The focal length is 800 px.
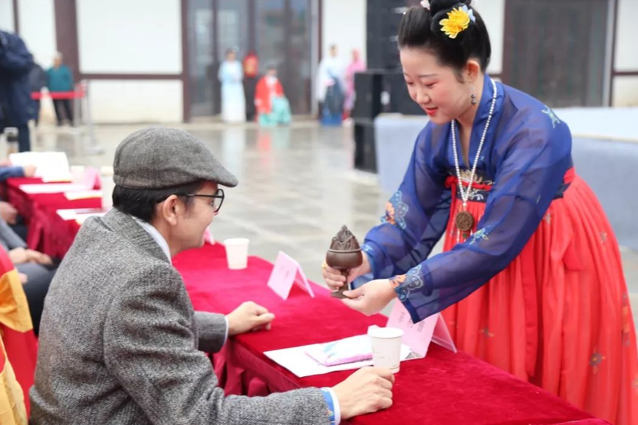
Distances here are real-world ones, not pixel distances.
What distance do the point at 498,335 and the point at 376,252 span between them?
37 cm

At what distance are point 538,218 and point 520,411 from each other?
462mm

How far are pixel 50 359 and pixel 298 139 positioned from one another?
12.2 meters

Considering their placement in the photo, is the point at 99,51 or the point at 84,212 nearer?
the point at 84,212

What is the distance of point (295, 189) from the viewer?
812 cm

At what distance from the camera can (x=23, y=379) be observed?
2235 mm

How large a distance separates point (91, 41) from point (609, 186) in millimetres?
13060

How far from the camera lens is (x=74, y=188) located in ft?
13.3

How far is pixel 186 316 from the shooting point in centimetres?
142

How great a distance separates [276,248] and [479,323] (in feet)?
11.9

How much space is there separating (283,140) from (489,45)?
11.6 meters

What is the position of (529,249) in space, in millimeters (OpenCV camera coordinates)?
(481, 85, 1815)

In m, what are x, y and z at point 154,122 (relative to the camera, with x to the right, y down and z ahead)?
(-3.56, -1.96, 17.24)

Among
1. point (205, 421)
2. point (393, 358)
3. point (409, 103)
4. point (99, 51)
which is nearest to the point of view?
point (205, 421)

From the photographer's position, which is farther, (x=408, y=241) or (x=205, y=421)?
(x=408, y=241)

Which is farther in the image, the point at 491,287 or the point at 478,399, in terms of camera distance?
the point at 491,287

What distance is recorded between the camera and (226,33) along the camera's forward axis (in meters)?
18.2

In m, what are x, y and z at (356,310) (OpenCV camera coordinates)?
(0.09, 0.23, 1.86)

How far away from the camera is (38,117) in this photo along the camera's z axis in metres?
14.8

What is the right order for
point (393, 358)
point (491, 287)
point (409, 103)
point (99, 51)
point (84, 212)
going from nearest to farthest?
point (393, 358)
point (491, 287)
point (84, 212)
point (409, 103)
point (99, 51)

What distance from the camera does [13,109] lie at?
23.4 ft

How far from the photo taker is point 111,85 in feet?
54.4

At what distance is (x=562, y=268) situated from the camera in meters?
1.82
